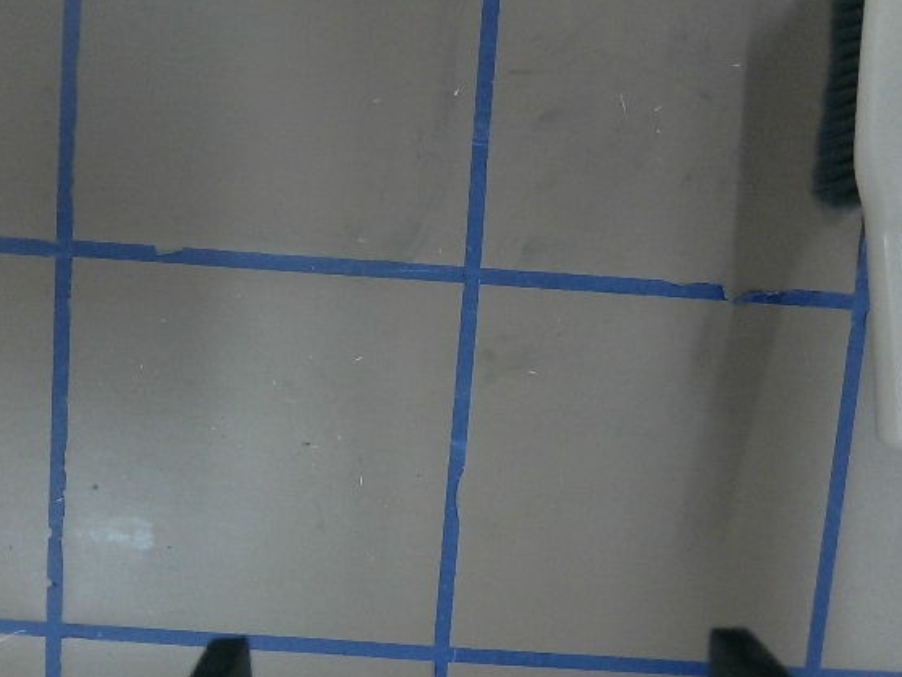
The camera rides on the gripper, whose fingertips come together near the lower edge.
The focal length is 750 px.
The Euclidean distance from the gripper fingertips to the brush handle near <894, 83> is 39 cm.
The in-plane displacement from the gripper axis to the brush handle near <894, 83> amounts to 23 cm right and 19 cm up.
